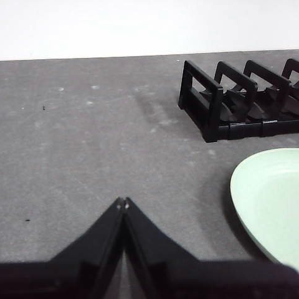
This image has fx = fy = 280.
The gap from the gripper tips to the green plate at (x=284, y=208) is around nine inches.
